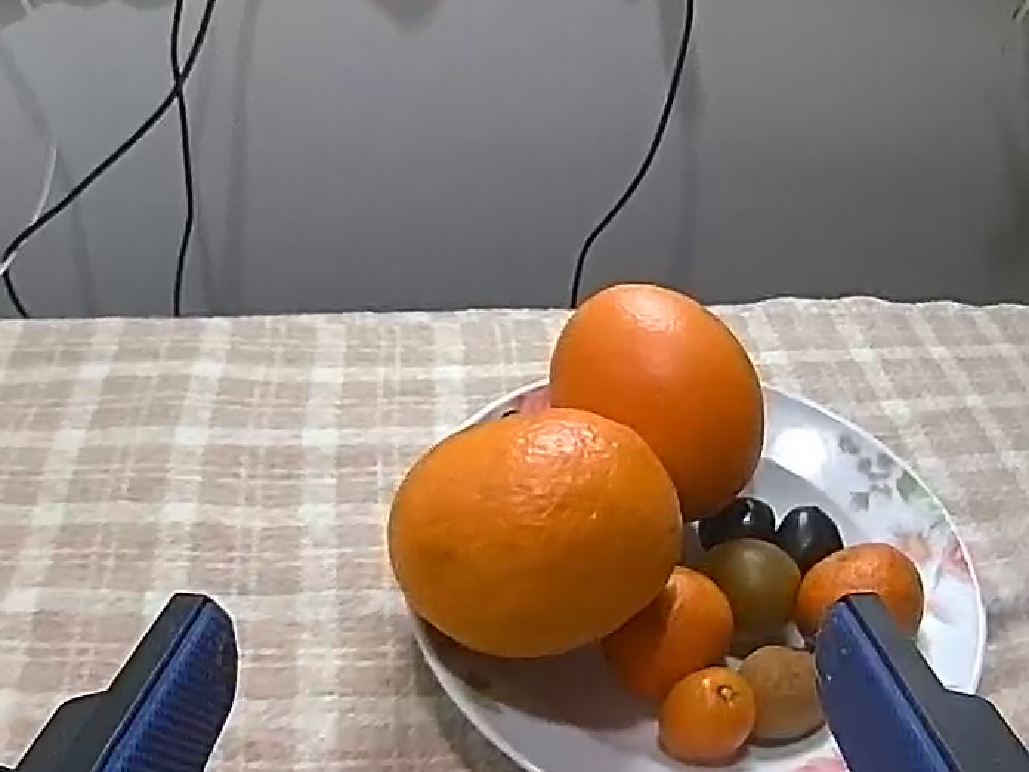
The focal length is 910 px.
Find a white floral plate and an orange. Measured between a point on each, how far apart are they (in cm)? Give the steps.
White floral plate: pixel (564, 719), depth: about 23.1 cm
Orange: pixel (646, 358), depth: about 26.8 cm
Difference in the image plane: about 10.0 cm
Depth difference = 26.8 - 23.1 = 3.7 cm
Straight-line distance = sqrt(difference in the image plane^2 + depth difference^2) = sqrt(10.0^2 + 3.7^2) = 10.7 cm
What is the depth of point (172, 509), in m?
0.296
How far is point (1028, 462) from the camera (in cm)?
36.3
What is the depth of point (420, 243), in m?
0.566
